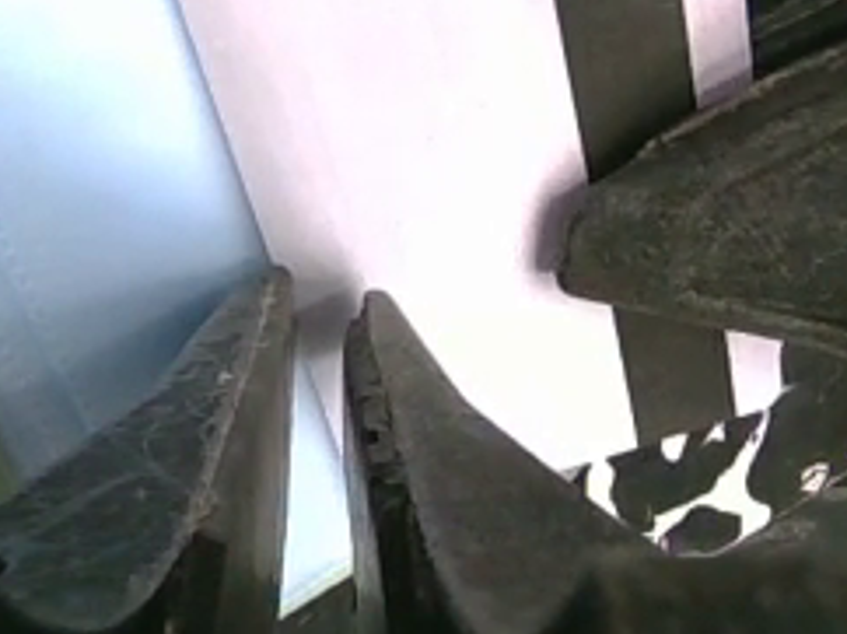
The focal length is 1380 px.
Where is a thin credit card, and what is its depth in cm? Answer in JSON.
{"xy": [449, 15], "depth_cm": 13.3}
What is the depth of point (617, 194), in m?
0.139
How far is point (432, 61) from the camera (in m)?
0.136
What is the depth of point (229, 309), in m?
0.135
